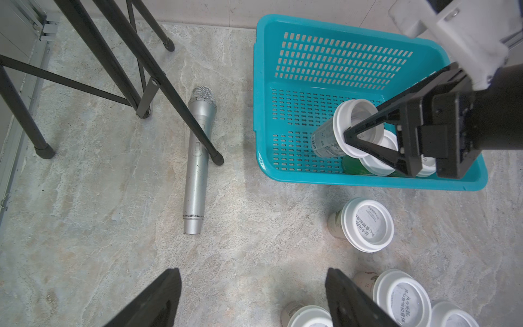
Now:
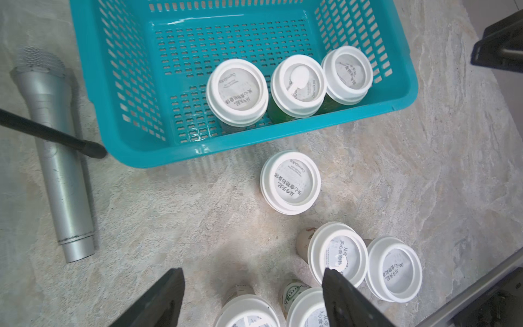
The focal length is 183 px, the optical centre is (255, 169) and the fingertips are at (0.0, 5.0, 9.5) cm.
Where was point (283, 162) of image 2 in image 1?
[363, 206]
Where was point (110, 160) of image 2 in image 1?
[223, 169]
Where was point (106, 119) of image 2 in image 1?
[262, 139]
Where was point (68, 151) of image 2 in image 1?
[206, 155]
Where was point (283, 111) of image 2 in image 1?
[364, 166]
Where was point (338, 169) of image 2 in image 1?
[397, 228]
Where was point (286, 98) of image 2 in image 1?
[370, 157]
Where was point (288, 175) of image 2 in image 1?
[365, 218]
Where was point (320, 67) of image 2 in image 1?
[396, 141]
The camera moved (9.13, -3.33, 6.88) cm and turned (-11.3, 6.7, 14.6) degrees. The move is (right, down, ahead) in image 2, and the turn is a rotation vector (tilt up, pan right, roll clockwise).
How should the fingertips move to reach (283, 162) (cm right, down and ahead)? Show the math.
In image 1: (363, 206)
Lens distortion: small
With the camera's turn undone = (363, 206) rotated by (11.3, -6.7, -14.6) degrees = (336, 145)
Shift in x = 336 - 283 = 53 px
Pixels from centre = 336 - 255 = 81 px
Depth = (focal length * move right - pixels from centre * move ahead) / shift = (183 * 9.13 - 81 * 6.88) / 53 = (1670.79 - 557.28) / 53 = 1113.51 / 53 = 21.0 cm
Right of the camera = (x - centre x) * depth / focal length = (283 - 255) * 21.0 / 183 = 3.2 cm
Down from the camera = (y - centre y) * depth / focal length = (162 - 169) * 21.0 / 183 = -0.8 cm
From the fingertips = (right, down, depth) - fingertips = (3.2, -0.8, 21.0) - (0.0, 5.0, 9.5) = (3.2, -5.8, 11.5) cm
If I closed now, would that point be between the fingertips? no
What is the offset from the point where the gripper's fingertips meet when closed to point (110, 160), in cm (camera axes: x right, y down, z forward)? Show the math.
In image 1: (223, 169)
Lens distortion: small
With the camera's turn undone = (223, 169) rotated by (11.3, -6.7, -14.6) degrees = (196, 144)
Shift in x = 196 - 110 = 86 px
Pixels from centre = 196 - 255 = -59 px
Depth = (focal length * move right - pixels from centre * move ahead) / shift = (183 * 9.13 - (-59) * 6.88) / 86 = (1670.79 - (-405.92)) / 86 = 2076.71 / 86 = 24.1 cm
Right of the camera = (x - centre x) * depth / focal length = (110 - 255) * 24.1 / 183 = -19.1 cm
Down from the camera = (y - centre y) * depth / focal length = (160 - 169) * 24.1 / 183 = -1.2 cm
From the fingertips = (right, down, depth) - fingertips = (-19.1, -1.2, 24.1) - (0.0, 5.0, 9.5) = (-19.1, -6.2, 14.6) cm
If I closed now, would that point be between the fingertips? no
